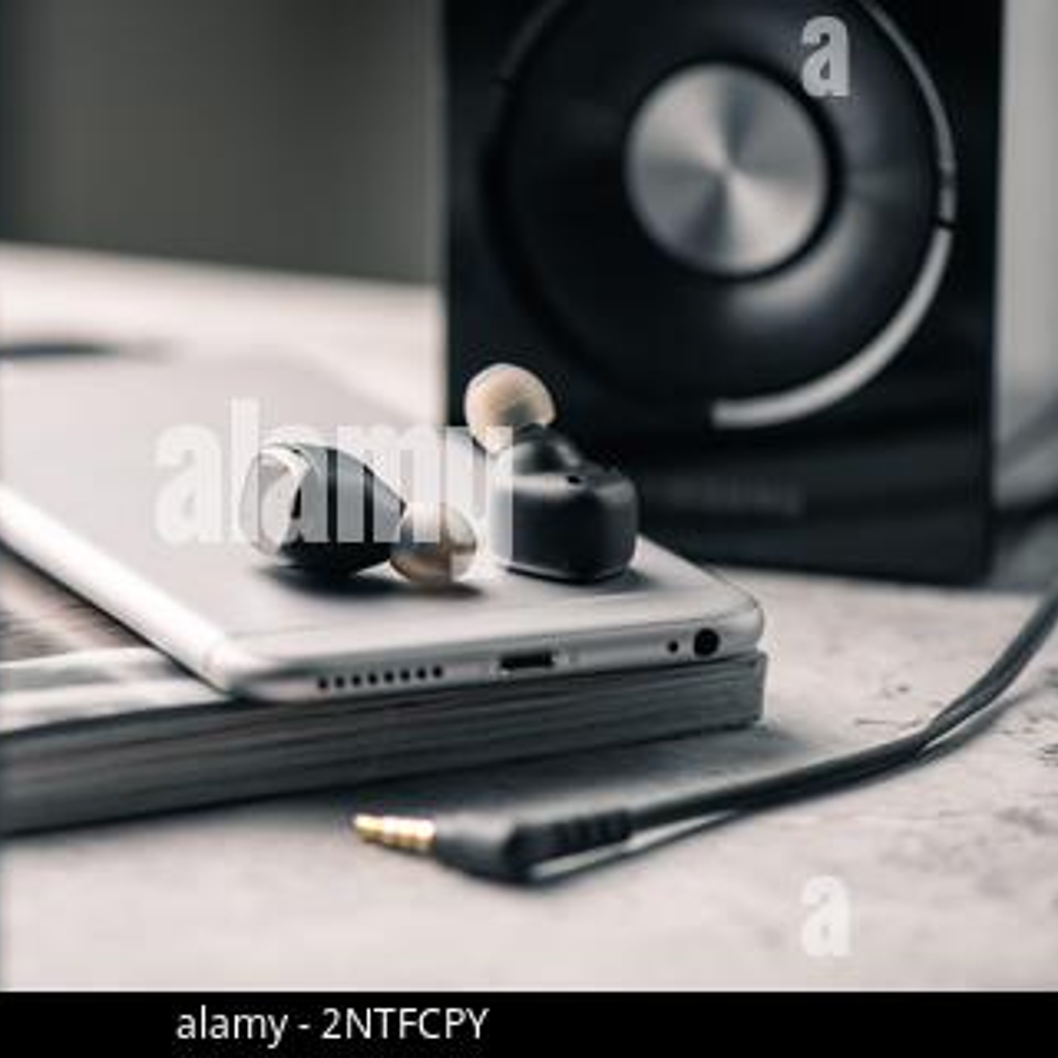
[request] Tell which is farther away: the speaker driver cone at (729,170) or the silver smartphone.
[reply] the speaker driver cone
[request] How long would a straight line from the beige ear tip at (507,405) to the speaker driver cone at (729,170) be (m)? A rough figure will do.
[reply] 0.06 meters
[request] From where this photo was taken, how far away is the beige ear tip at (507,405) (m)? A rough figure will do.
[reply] 0.51 meters
